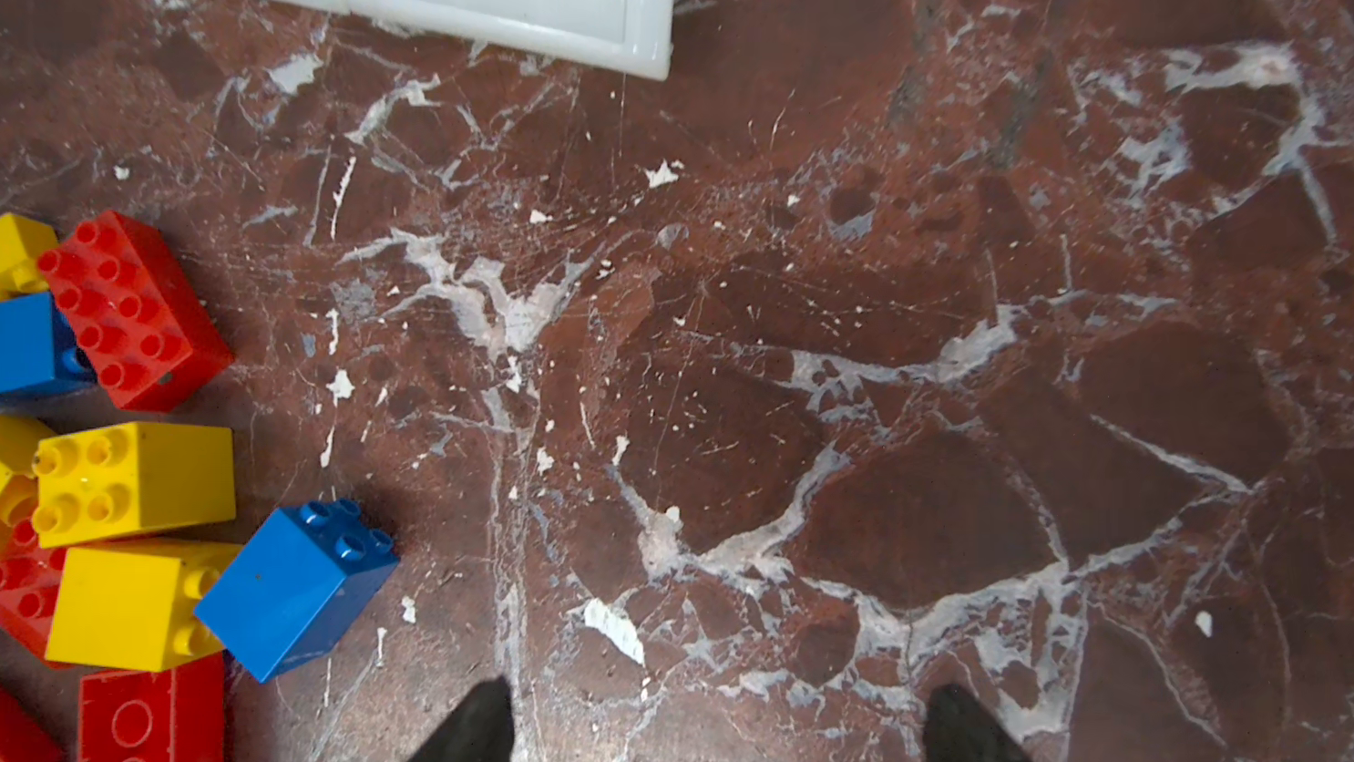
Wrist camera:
### If you scatter-plot the objects' pixel coordinates on matplotlib's default y-up axes without inverting them, which of the red lego seen at [152, 345] or the yellow lego seen at [128, 478] is plotted higher?
The yellow lego

### From the camera's own point of view, is the blue brick seen at [310, 570] toward its right or left?
Left

